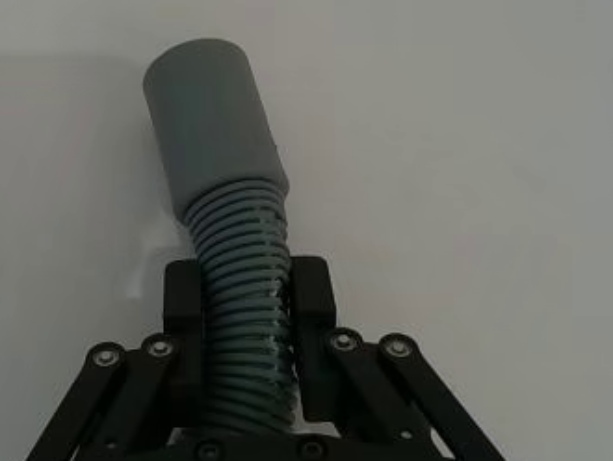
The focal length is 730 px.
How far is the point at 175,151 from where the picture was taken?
6.6 in.
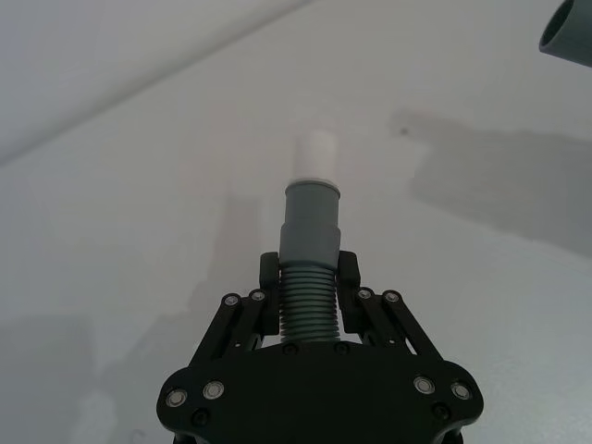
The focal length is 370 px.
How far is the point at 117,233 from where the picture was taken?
9.9 in.
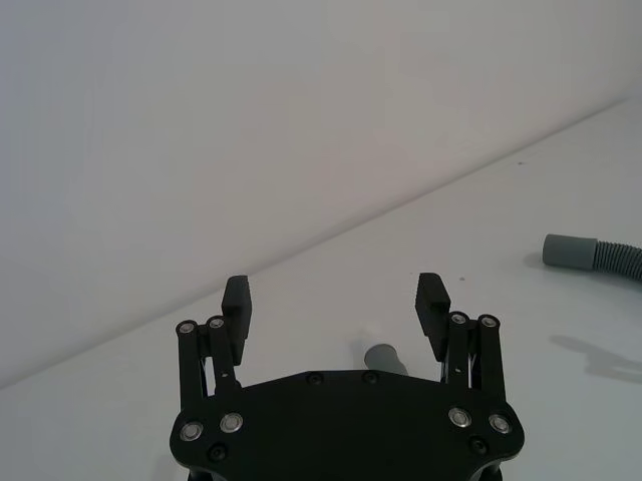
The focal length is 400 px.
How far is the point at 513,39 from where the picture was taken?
21.3 in.
